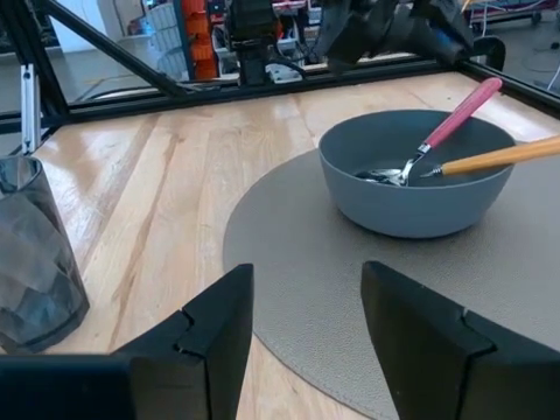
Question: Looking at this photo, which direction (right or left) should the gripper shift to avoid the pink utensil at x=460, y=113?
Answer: left

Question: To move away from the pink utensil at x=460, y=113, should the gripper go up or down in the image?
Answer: down

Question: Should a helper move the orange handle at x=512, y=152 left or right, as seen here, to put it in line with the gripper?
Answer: left

